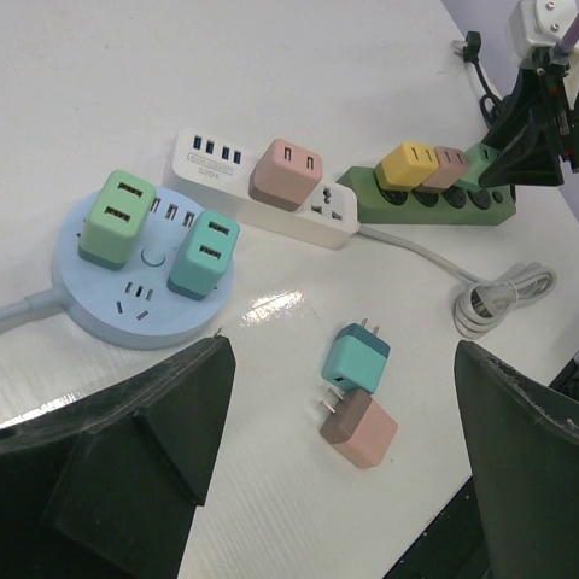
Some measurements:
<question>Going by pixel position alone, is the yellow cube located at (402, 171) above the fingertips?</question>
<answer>Yes</answer>
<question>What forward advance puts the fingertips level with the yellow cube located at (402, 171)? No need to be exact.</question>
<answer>269 millimeters</answer>
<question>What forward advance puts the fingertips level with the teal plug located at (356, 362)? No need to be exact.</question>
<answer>105 millimeters</answer>
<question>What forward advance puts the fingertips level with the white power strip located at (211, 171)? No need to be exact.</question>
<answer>205 millimeters</answer>
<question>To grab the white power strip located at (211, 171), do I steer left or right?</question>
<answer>Left</answer>
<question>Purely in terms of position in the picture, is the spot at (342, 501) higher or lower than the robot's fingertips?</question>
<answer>Lower</answer>
